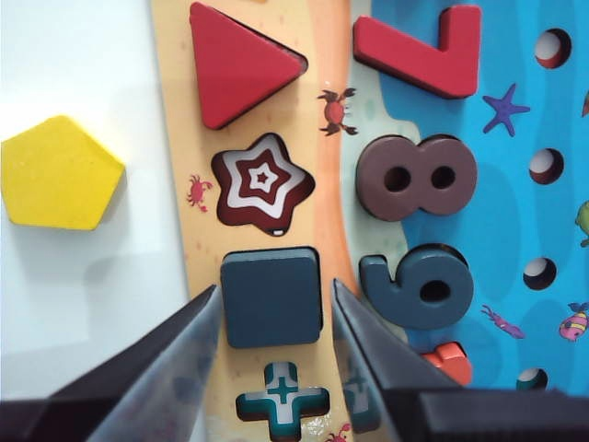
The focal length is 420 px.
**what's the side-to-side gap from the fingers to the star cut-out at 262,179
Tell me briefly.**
Best guess: 0.5 centimeters to the left.

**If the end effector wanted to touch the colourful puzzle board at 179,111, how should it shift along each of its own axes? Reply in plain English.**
3.0 centimeters to the left, 5.4 centimeters up and 2.3 centimeters forward, gripper frame.

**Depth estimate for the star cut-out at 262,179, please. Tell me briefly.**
About 14.5 centimeters from the camera.

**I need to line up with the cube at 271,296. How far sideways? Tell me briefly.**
0.1 centimeters to the left, more or less.

